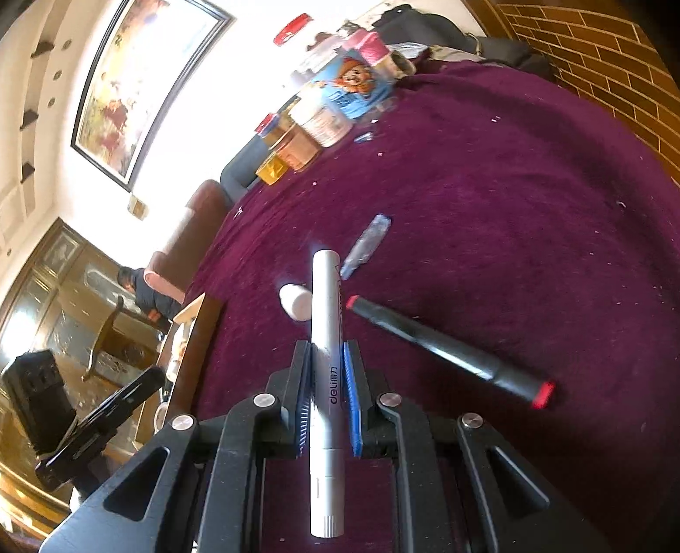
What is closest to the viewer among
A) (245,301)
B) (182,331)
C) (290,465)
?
(290,465)

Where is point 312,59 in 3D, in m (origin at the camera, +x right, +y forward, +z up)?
(-0.038, 0.317, 0.340)

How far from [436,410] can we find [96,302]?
139.48 inches

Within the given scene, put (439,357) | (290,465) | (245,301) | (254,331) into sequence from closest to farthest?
(439,357), (290,465), (254,331), (245,301)

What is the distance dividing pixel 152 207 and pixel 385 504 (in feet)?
9.030

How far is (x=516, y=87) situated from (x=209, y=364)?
50.0 centimetres

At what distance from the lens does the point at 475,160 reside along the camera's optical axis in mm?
194

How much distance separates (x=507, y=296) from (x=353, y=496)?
5.59 inches

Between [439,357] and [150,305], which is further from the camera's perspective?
[150,305]

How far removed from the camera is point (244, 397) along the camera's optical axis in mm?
241

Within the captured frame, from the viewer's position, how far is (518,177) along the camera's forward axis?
0.503ft

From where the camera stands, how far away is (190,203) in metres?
1.652

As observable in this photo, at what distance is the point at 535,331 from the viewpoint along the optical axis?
4.11 inches

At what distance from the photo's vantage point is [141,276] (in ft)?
4.655

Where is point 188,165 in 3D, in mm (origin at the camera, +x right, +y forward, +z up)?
(-1192, 1756, 891)

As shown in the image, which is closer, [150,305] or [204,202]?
[150,305]

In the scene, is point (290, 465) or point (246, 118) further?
point (246, 118)

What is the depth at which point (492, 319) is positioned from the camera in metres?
0.126

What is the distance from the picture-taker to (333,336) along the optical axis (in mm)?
117

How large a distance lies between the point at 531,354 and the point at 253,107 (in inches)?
74.95

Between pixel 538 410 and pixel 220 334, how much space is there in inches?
15.28

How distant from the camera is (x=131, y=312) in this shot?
950mm

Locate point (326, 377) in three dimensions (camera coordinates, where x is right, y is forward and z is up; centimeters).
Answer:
(-0.5, 10.6, -4.2)
